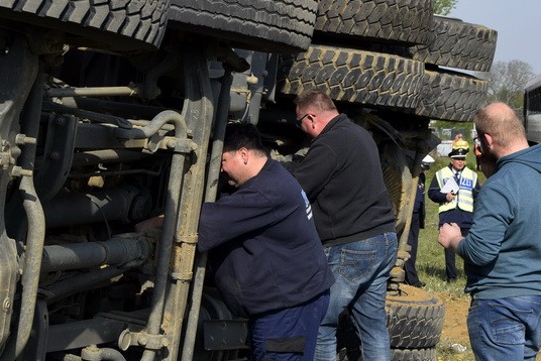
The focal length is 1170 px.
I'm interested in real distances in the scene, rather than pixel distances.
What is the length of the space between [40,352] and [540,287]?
219 cm

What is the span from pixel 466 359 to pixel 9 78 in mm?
5645

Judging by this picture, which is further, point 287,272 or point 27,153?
point 287,272

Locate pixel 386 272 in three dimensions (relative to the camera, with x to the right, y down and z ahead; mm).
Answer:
(628, 502, 6348)

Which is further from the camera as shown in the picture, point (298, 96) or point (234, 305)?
point (298, 96)

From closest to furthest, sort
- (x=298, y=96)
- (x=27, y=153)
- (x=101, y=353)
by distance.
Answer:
(x=27, y=153)
(x=101, y=353)
(x=298, y=96)

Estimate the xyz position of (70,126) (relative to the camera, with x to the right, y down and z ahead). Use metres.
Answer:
(-0.70, -0.19, 4.12)

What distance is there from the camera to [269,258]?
16.3 feet

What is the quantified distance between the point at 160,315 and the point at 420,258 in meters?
11.0

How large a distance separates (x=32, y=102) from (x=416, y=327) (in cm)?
396

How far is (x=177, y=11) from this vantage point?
14.6ft

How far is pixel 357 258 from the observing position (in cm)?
620

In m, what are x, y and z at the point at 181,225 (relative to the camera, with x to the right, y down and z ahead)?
(-0.36, 0.18, 4.78)

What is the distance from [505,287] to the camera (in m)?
5.02

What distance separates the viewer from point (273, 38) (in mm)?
4787

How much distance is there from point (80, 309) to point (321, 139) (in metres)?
1.77

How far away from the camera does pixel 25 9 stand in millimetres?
3418

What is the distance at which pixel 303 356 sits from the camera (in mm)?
4999

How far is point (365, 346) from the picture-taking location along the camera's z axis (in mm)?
6418

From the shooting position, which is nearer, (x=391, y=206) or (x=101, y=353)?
(x=101, y=353)

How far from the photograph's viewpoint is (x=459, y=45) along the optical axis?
346 inches

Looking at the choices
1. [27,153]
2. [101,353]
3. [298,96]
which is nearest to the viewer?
[27,153]

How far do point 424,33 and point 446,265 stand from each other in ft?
20.2
